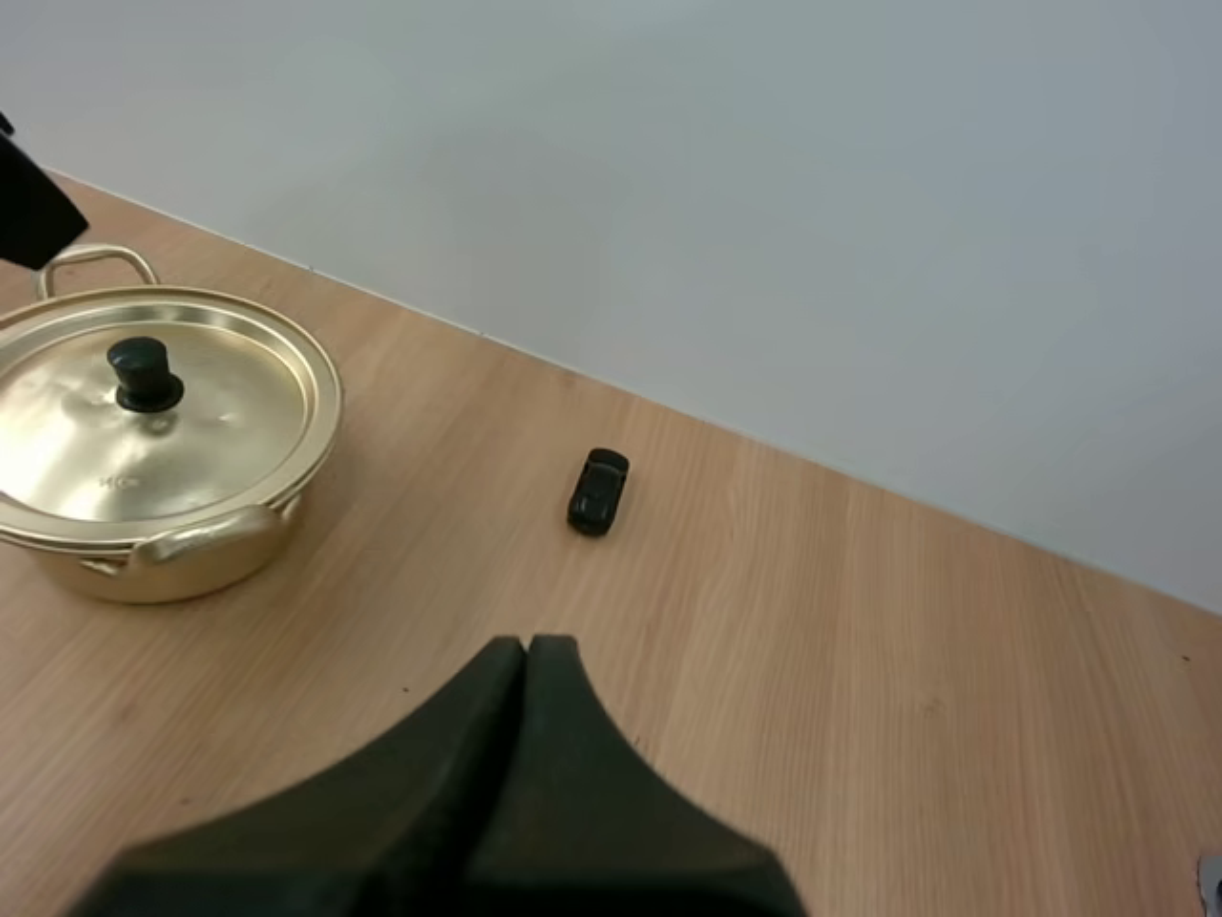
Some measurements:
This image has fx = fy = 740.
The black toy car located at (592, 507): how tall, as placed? approx. 0.8 in
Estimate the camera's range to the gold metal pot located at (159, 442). approx. 12.7 in
